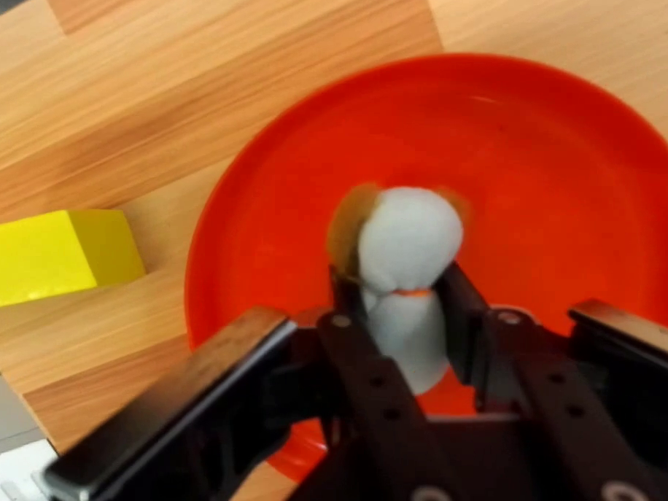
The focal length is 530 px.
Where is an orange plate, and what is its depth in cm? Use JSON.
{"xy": [579, 195], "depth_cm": 19.0}
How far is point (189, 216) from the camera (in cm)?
21.1
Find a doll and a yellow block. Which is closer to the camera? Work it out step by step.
Doll: at (410, 240), depth ≈ 15.5 cm
Yellow block: at (33, 260), depth ≈ 18.0 cm
Comparison: 15.5 < 18.0
Closer to the camera: doll
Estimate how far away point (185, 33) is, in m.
0.187
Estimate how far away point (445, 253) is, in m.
0.159
